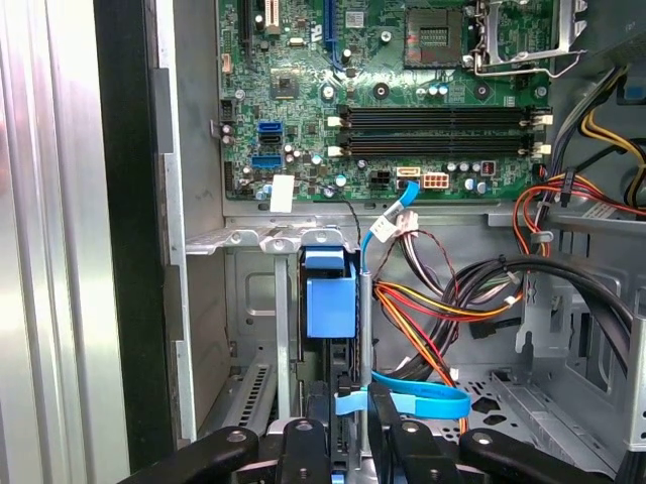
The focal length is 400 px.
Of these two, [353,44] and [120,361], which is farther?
[353,44]

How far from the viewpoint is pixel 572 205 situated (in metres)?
0.277

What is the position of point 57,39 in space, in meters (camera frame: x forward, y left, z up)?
(0.311, 0.210, 0.164)

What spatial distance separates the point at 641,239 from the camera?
0.209 m

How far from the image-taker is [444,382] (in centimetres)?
26.3

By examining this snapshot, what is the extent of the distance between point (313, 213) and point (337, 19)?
14.5 centimetres

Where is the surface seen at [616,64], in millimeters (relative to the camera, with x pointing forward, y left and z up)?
(274, -204, 127)

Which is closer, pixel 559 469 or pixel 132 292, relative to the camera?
pixel 559 469

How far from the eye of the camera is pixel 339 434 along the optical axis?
0.619 ft

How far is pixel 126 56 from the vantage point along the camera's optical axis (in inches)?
5.70

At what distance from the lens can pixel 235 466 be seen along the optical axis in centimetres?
9.9

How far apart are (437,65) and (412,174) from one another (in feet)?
0.273

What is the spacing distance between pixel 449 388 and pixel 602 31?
24.3cm

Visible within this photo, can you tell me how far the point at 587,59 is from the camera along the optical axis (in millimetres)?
269

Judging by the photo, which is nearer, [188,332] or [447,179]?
[188,332]

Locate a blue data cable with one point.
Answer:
(419,402)

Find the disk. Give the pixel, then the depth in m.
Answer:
(332, 297), 0.174 m

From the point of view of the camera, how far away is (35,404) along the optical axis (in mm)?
353

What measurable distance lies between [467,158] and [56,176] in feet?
1.089
